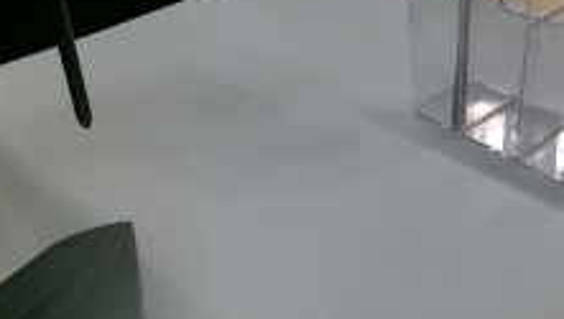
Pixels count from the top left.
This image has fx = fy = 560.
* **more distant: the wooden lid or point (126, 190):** wooden lid not found
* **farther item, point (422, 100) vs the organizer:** point (422, 100)
